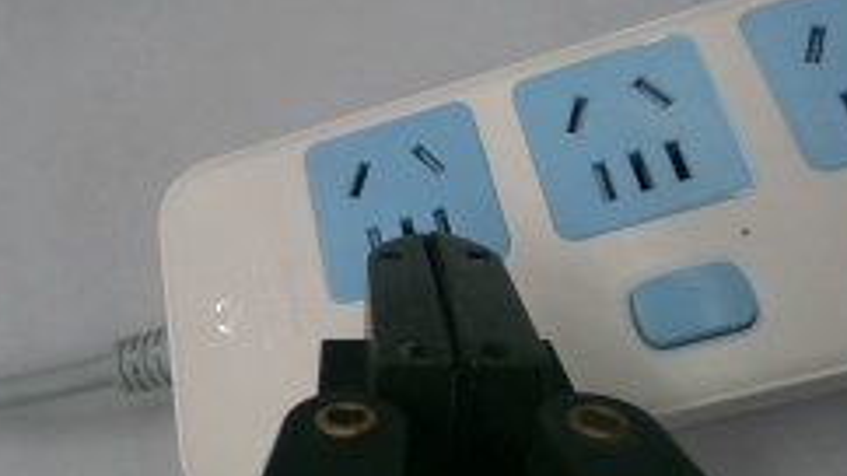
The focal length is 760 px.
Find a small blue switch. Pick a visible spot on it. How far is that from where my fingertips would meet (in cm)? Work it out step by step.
Where the fingertips would meet: at (409, 282), depth ≈ 11.2 cm
Small blue switch: at (691, 302), depth ≈ 12.2 cm
Forward = object depth - fingertip depth = 12.2 - 11.2 = 1.0 cm
Right of the fingertips ≈ 4.6 cm
Down from the fingertips ≈ 0.4 cm
Distance = √(forward² + right² + down²) = √(1.0² + 4.6² + 0.4²) = 4.7 cm
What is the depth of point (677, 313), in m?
0.12
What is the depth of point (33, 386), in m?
0.17
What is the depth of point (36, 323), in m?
0.19
